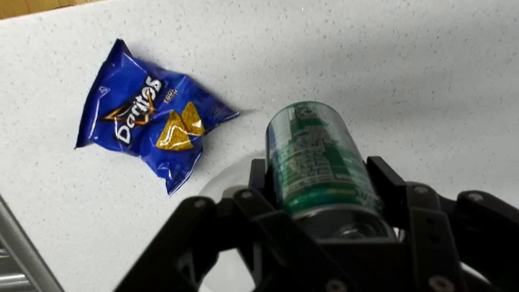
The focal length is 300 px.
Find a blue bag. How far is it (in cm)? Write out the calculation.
Location: (150, 110)
Edge pixels: (90, 89), (202, 149)
Size in the image = √((202 - 90)² + (149 - 89)²) = 127 px
True size ≈ 13.3 cm
Distance = focal length × true size / size in the image = 300 × 13.3 / 127 = 31.4 cm
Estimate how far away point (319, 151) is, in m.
0.143
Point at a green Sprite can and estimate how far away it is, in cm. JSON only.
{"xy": [329, 198], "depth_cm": 11.9}
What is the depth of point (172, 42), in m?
0.320
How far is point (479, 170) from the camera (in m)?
0.392
